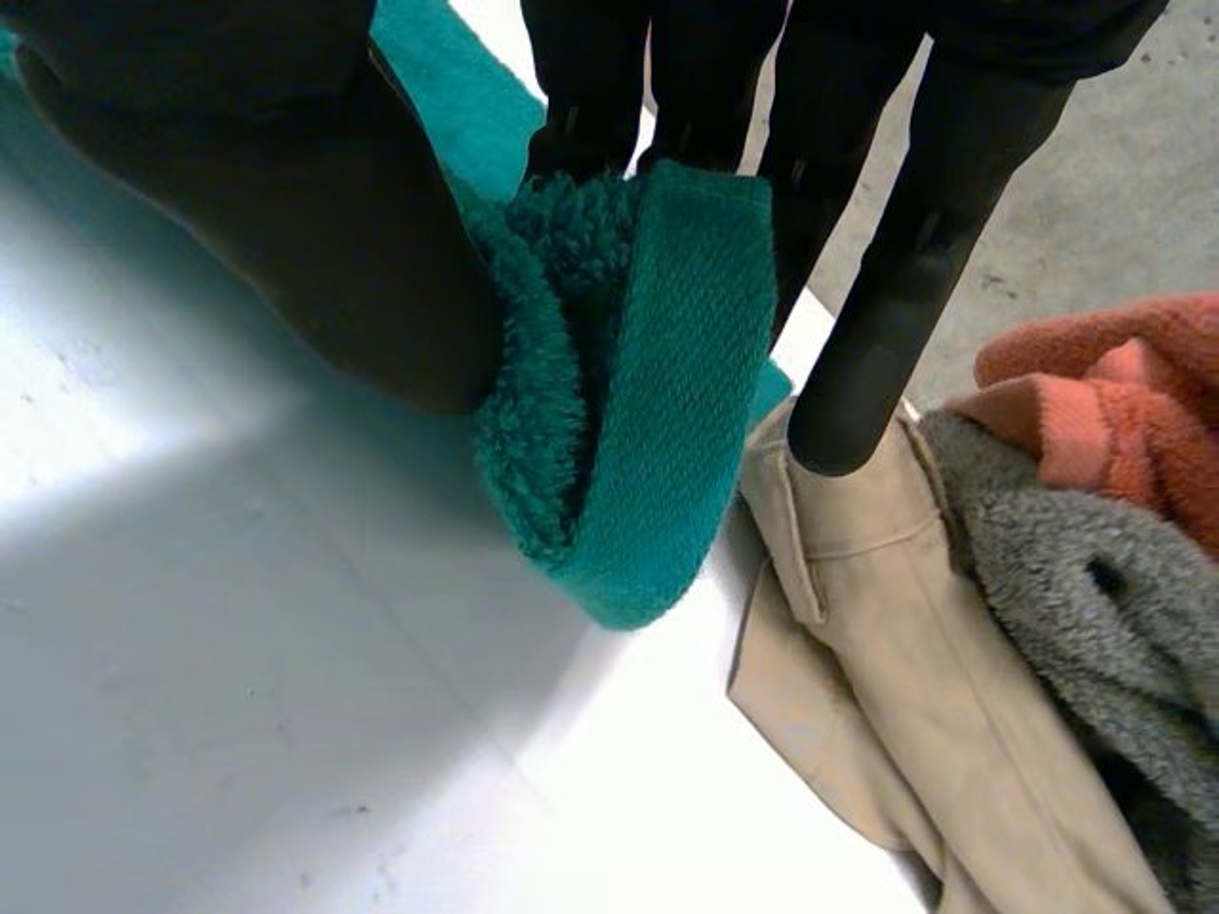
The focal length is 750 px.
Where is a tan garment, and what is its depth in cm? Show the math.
Location: (917, 722)
Edge pixels: (788, 759), (1008, 642)
Span in the image = sqrt((1008 - 788)^2 + (759 - 642)^2) = 249 px
True span: about 7.1 cm
Distance from the camera = focal length * true span / span in the image = 750 * 7.1 / 249 = 21.4 cm
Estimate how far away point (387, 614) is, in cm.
16.4
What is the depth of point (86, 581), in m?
0.13
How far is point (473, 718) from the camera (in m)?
0.16
